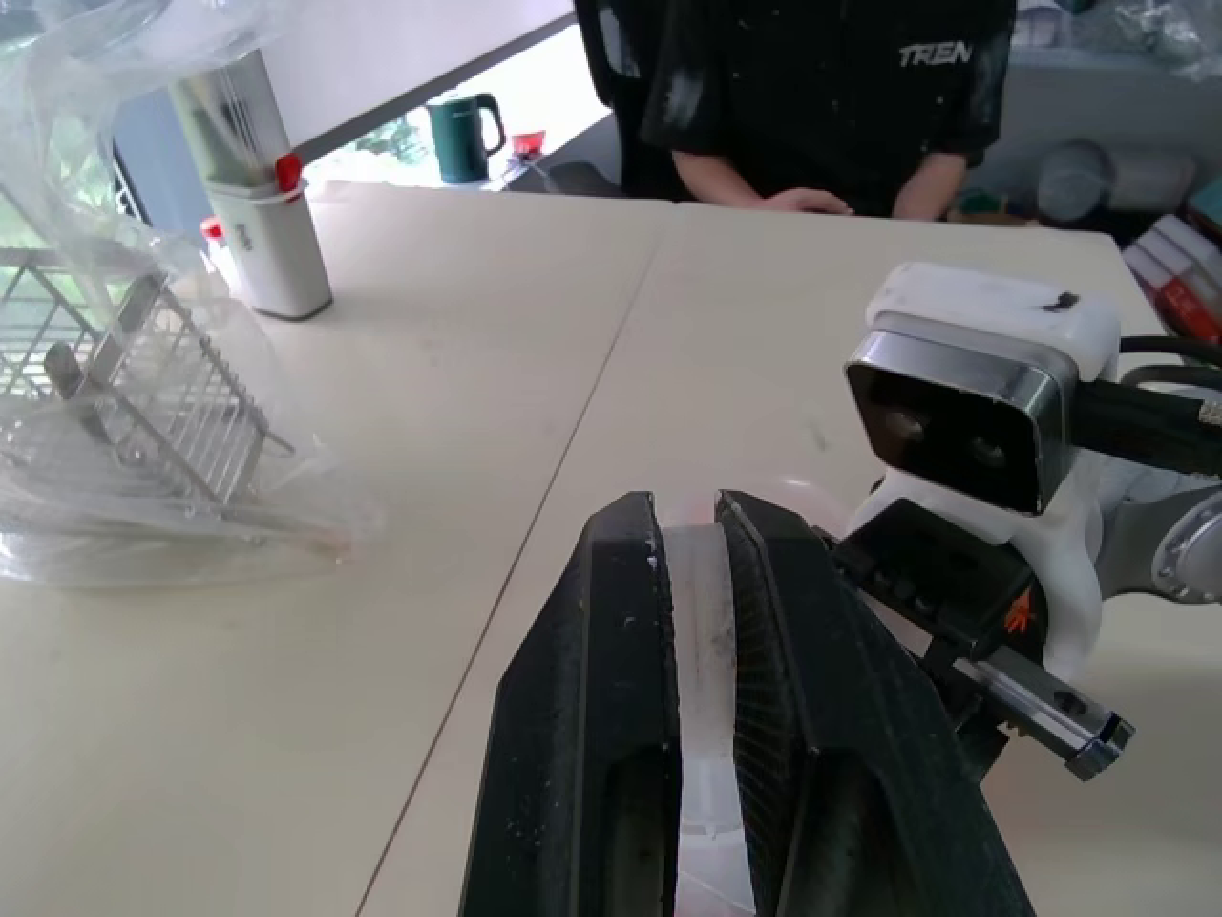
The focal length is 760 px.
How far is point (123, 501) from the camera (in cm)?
31.7
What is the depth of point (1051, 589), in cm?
17.7
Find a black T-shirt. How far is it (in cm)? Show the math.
Location: (739, 104)
Endpoints: (650, 107), (999, 107)
Apparent size = 999 - 650 = 349 px
Actual size ~ 45.3 cm
Depth = focal length * actual size / apparent size = 760 * 45.3 / 349 = 98.6 cm
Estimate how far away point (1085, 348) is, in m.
0.140
